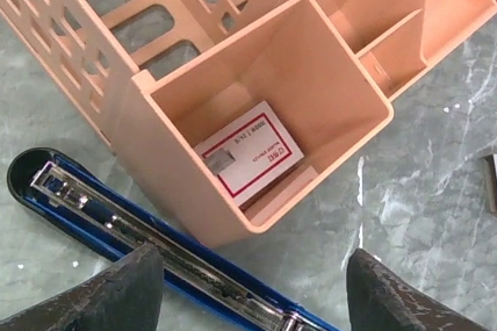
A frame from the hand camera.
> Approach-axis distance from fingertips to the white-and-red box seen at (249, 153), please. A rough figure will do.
About 4 inches
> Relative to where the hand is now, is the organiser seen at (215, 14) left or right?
Left
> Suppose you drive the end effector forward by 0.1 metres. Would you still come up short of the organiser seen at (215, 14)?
Yes
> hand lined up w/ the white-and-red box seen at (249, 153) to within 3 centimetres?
No
